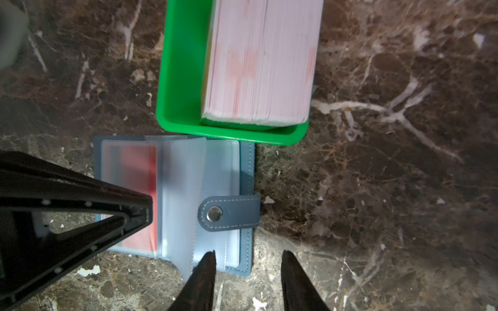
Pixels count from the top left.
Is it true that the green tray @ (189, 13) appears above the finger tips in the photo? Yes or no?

yes

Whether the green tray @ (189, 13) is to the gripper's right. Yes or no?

no

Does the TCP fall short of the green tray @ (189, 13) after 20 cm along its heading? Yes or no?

no

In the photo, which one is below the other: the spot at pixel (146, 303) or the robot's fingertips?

the spot at pixel (146, 303)

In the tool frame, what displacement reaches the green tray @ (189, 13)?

left 4.2 cm, up 12.0 cm, forward 9.3 cm

